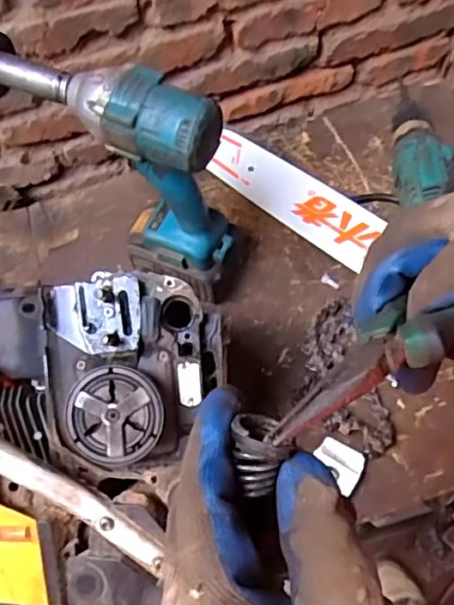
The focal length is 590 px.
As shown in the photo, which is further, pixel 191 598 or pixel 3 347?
pixel 3 347

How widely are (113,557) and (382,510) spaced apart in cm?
26.1

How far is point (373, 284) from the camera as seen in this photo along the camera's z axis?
275 mm

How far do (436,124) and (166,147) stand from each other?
1.355ft

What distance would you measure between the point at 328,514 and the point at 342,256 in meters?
0.470

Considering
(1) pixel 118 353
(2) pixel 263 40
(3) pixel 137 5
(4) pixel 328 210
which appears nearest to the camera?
(1) pixel 118 353

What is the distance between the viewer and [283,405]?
573 millimetres

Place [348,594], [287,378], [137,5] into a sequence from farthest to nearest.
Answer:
[137,5], [287,378], [348,594]

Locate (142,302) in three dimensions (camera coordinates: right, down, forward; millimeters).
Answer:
(-63, 1, 436)

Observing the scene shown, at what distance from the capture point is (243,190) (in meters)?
0.710

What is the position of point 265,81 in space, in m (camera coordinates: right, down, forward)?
(0.060, -0.340, 0.941)

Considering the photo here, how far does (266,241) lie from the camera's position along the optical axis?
675 millimetres

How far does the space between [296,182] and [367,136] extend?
0.124 metres

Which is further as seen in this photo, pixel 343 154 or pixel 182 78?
pixel 182 78

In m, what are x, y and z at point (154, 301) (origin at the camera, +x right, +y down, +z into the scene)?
(-0.054, 0.000, 0.439)

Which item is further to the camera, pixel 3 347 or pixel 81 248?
pixel 81 248

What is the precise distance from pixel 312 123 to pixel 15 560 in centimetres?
59.5

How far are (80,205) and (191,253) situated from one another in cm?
21.5

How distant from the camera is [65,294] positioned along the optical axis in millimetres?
444

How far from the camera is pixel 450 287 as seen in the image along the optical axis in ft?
0.797

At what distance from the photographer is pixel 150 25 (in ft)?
2.649

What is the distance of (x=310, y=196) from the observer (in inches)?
27.00

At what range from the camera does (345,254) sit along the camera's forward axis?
64.4cm
